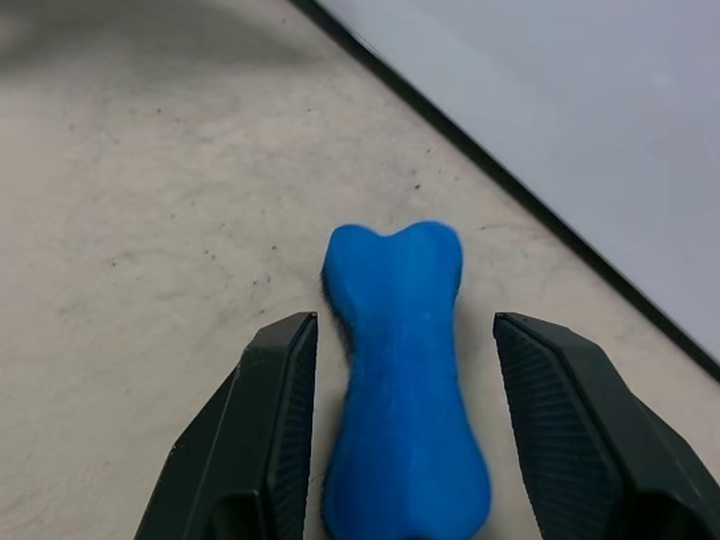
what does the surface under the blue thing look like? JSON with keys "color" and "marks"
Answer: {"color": "beige", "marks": "small dark specks"}
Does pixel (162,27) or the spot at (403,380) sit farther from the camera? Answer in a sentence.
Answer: Depth comparison of pixel (162,27) and the spot at (403,380): the farther is pixel (162,27).
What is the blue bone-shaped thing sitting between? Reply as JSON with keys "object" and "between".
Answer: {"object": "blue bone-shaped thing", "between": "the two black gripper jaws"}
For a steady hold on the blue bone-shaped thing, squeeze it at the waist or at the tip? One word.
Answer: waist
